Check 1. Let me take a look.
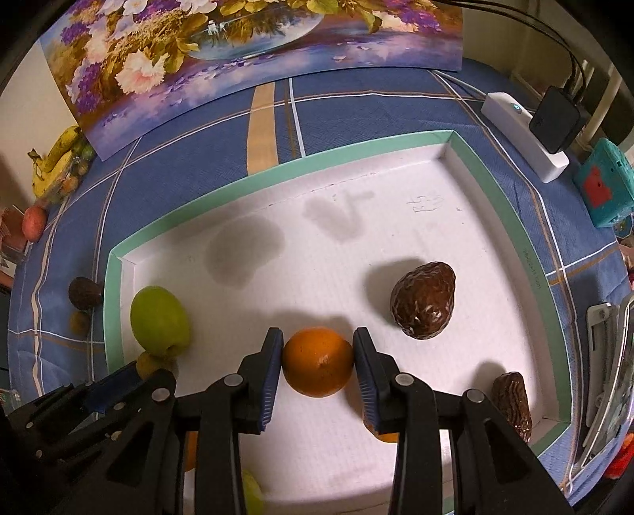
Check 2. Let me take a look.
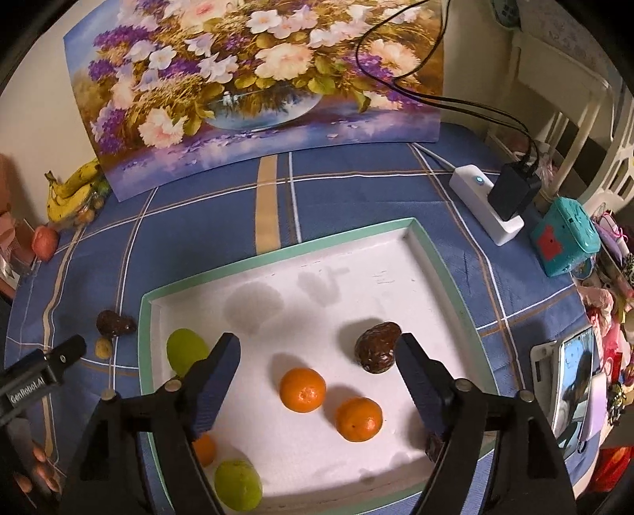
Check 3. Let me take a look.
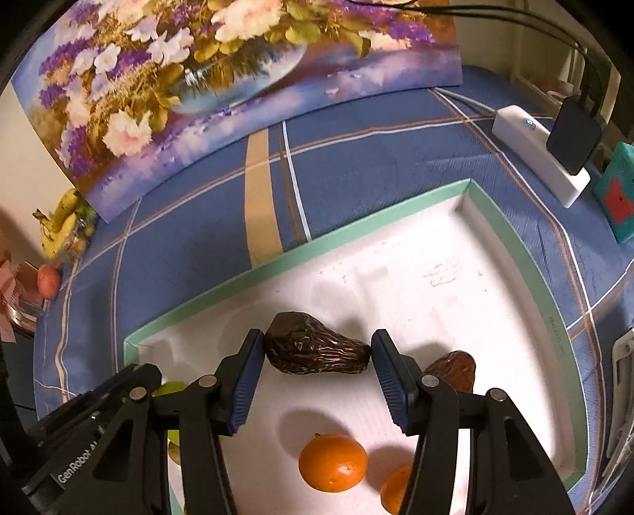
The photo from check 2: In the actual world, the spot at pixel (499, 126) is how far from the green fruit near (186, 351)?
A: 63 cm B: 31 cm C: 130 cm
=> A
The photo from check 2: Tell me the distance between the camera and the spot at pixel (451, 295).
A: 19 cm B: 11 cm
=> A
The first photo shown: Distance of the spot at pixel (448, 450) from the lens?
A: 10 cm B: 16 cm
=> A
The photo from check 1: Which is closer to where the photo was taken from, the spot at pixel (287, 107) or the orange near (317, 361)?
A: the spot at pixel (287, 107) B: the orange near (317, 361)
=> B
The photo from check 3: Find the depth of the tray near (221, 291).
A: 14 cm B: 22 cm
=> A
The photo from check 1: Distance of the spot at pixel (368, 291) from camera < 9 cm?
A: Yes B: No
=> B
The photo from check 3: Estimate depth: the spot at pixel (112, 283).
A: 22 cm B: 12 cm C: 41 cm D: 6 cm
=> A
